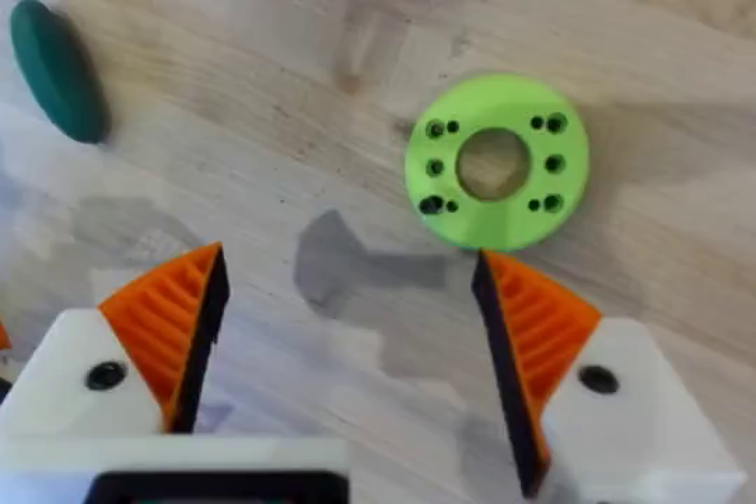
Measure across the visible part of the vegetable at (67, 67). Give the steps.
Real span ≈ 4.2 cm
Opposite edges: (28, 85), (89, 58)
Span in the image = sqrt((89 - 28)^2 + (85 - 58)^2) = 67 px
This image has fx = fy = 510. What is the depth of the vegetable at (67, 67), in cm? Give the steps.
Depth = focal length * real span / span in the image = 510 * 4.2 / 67 = 32.0 cm
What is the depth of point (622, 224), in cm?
27.0
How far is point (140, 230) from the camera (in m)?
0.334
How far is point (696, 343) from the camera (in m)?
0.270
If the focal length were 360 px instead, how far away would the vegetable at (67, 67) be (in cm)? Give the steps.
Depth = focal length * real span / span in the image = 360 * 4.2 / 67 = 22.6 cm
